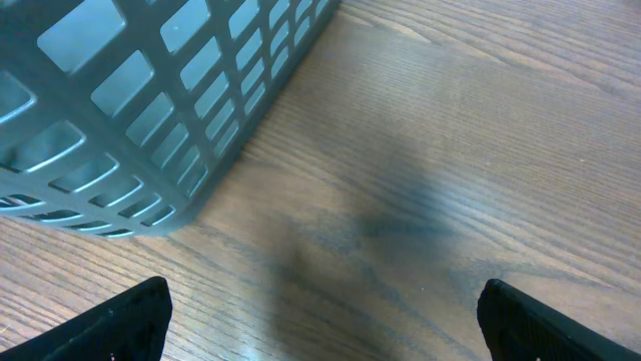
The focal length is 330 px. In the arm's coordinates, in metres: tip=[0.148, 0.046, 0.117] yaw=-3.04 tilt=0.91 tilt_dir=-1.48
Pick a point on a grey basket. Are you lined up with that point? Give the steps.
Grey basket: pixel (87, 159)
Going straight down, the gripper lands at: (316, 320)
Offset right in the picture: about -0.082 m
Offset up in the picture: about 0.045 m
Picture right, in the arm's axes = (cos(yaw), sin(yaw)) = (cos(-3.04), sin(-3.04)) = (-0.995, -0.101)
Picture up, in the arm's axes = (-sin(yaw), cos(yaw)) = (0.101, -0.995)
Move = offset right * picture right + offset up * picture up = -0.082 * (-0.995, -0.101) + 0.045 * (0.101, -0.995) = (0.086, -0.036) m
New position = tip + move = (0.148, 0.046) + (0.086, -0.036) = (0.234, 0.010) m
Distance to move = sqrt(0.086^2 + (-0.036)^2) = 0.093 m
Lined up (within 0.02 m)? 0.093 >= 0.02, so no
